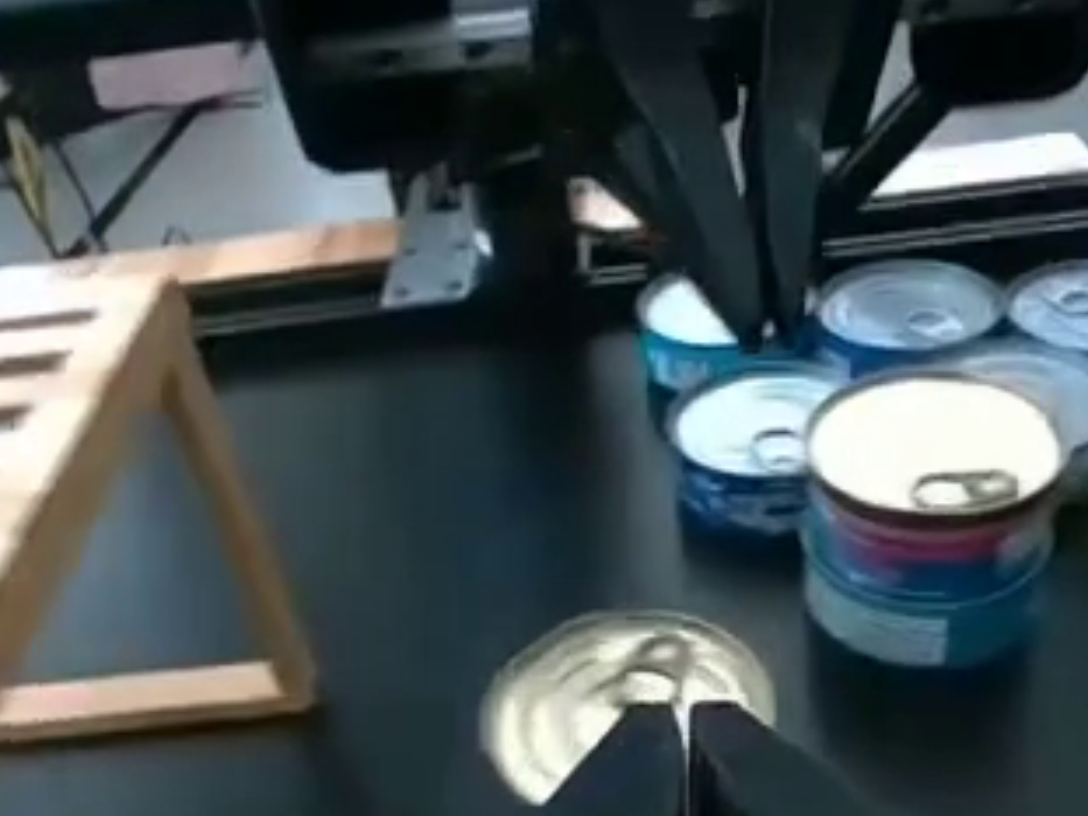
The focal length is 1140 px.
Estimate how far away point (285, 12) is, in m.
0.234
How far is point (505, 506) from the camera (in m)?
0.502
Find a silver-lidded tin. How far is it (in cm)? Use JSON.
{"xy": [1086, 397], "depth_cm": 45.0}
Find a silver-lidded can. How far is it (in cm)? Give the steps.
Pixel: (620, 660)
Endpoints: (480, 736), (742, 646)
Size in the image = √((742 - 480)² + (736 - 646)²) = 277 px
Real size ≈ 8.6 cm
Distance from the camera = focal length · real size / size in the image = 1140 · 8.6 / 277 = 35.4 cm
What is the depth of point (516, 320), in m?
0.633
